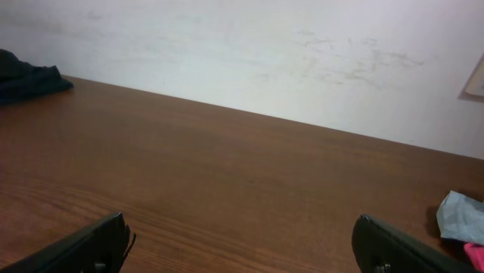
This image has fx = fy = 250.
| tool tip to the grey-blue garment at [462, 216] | 39.4 centimeters |
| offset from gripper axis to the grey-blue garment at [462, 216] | right 30.3 centimeters; down 16.7 centimeters |
